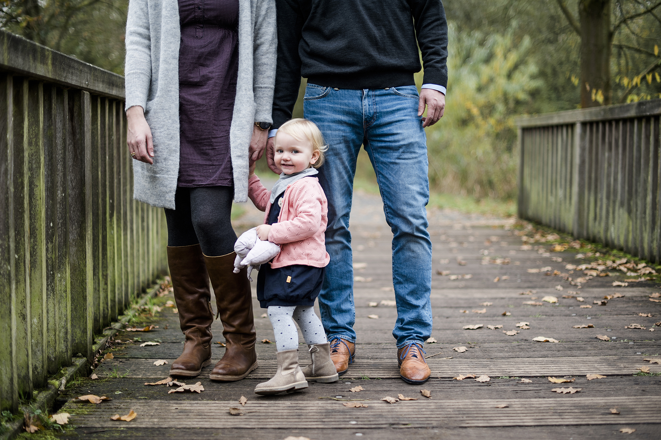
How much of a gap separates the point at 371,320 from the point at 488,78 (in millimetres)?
19135

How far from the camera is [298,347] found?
573 centimetres

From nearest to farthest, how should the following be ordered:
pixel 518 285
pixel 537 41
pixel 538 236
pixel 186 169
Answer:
pixel 186 169
pixel 518 285
pixel 538 236
pixel 537 41

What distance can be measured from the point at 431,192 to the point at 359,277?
58.7ft

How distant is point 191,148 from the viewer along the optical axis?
4789mm

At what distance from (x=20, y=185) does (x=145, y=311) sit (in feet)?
10.4

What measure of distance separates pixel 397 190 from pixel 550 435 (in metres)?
1.51

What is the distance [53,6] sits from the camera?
10172mm

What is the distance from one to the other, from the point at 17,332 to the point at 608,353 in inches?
112

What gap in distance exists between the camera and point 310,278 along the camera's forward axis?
4555 millimetres

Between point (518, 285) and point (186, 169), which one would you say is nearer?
point (186, 169)

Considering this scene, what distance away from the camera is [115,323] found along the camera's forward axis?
6.27m

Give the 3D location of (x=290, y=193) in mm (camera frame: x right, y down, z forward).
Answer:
(-159, -107, 4559)

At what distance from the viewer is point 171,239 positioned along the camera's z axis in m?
5.20

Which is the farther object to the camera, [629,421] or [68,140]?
[68,140]

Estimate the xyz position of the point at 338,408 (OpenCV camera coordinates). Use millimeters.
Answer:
(29, 715, 4316)

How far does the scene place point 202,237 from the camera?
482 centimetres

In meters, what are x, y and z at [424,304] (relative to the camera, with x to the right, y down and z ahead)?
(0.42, 0.37, 5.07)

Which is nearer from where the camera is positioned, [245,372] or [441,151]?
[245,372]

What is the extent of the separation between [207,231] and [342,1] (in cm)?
114

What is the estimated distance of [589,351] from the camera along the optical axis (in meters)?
5.54

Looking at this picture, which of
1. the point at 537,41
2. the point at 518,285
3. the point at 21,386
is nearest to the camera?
the point at 21,386

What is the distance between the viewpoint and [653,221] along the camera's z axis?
894cm
